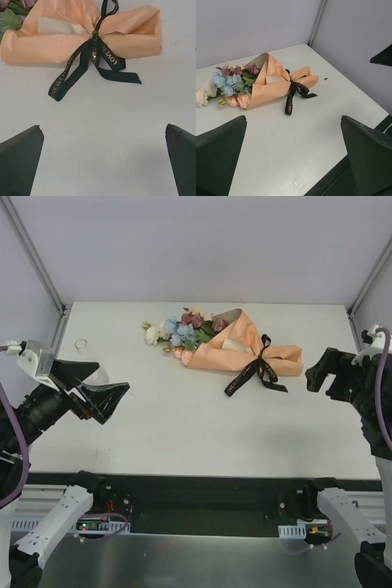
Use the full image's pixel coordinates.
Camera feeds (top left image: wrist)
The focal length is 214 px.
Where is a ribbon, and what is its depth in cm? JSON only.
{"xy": [94, 57], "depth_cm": 47.0}
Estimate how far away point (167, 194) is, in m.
0.414
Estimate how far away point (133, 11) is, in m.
0.451
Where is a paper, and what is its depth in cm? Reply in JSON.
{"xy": [67, 30], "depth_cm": 48.3}
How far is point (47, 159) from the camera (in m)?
0.488
